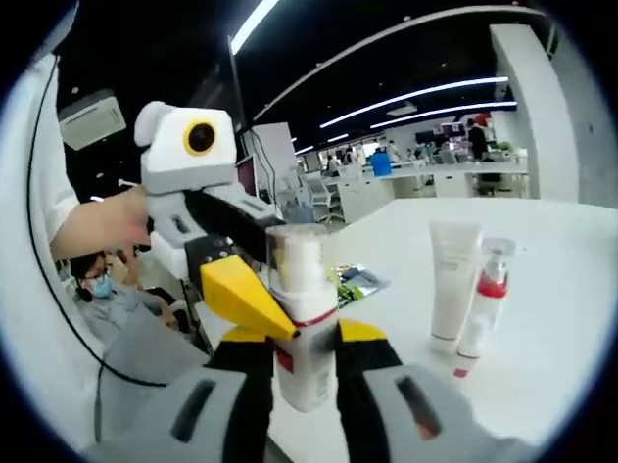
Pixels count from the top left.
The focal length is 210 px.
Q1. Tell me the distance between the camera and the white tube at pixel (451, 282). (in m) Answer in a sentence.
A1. The distance from the camera to the white tube at pixel (451, 282) is 0.18m.

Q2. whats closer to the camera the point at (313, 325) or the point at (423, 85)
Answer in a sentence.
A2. Between the point at (423, 85) and the point at (313, 325), the nearer to the camera turns out to be the point at (313, 325).

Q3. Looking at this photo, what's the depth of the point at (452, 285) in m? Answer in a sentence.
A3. The distance between the lens and the point at (452, 285) is 0.18m.

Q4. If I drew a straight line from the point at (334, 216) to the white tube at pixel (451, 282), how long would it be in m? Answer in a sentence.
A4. The distance separating the point at (334, 216) and the white tube at pixel (451, 282) is roughly 3.56m.

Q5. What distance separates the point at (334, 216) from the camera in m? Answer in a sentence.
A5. The point at (334, 216) appears at a camera distance of 3.71m.

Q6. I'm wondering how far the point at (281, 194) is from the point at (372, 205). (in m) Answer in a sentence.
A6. The straight-line distance between the point at (372, 205) and the point at (281, 194) is 2.26m.

